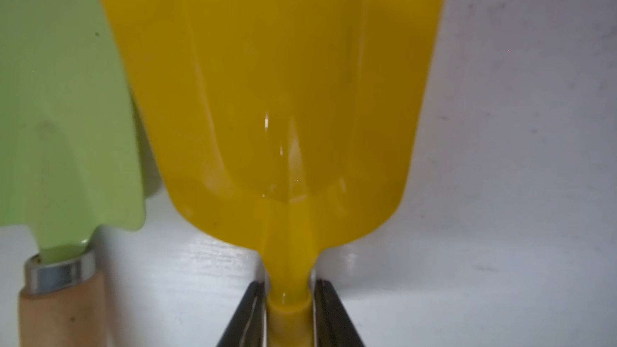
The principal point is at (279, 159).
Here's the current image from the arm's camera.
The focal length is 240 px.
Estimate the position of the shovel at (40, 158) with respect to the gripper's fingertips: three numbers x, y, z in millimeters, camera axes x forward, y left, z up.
(-17, 80, 51)

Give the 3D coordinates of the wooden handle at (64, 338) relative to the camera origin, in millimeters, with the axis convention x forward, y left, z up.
(79, 72, -55)

